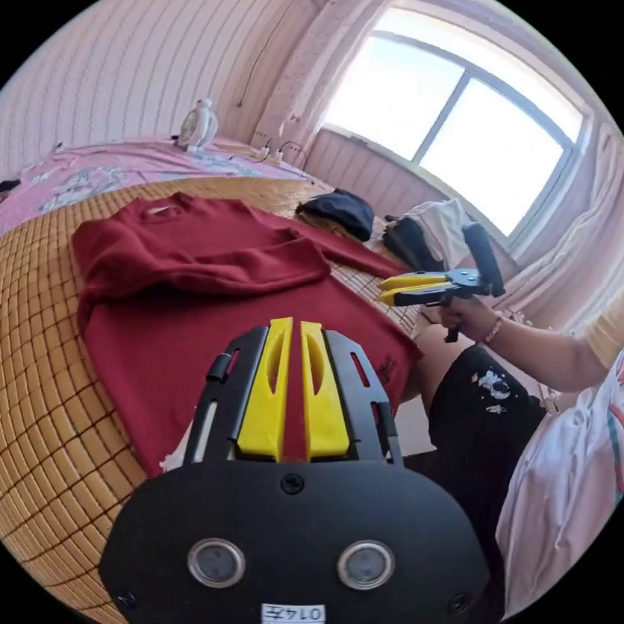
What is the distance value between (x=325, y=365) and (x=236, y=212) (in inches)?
18.52

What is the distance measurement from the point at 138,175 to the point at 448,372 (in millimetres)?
967

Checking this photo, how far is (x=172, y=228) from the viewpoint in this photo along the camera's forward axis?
32.1 centimetres

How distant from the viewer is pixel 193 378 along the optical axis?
187 mm

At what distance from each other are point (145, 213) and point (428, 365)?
2.146 feet

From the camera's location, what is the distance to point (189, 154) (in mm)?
697

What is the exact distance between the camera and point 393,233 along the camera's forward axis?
0.703 metres

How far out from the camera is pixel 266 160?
1002 mm

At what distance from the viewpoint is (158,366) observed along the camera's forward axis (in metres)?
0.175

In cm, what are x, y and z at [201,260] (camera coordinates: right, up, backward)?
(-17.3, 8.2, -29.7)

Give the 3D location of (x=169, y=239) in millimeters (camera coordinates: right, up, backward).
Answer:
(-245, 128, -299)

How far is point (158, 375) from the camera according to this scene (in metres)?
0.170

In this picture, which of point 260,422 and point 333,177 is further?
point 333,177

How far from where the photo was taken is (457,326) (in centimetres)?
29.9

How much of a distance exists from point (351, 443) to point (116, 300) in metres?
0.295

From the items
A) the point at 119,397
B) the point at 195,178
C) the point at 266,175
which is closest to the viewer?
the point at 119,397

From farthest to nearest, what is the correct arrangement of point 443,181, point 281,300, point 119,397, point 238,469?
point 443,181 > point 281,300 > point 119,397 > point 238,469

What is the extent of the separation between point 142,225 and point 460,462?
0.687m

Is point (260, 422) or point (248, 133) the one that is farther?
point (248, 133)

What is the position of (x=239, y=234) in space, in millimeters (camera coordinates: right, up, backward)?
(-141, 154, -387)

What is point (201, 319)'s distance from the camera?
0.235m

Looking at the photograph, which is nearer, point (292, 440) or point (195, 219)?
point (292, 440)
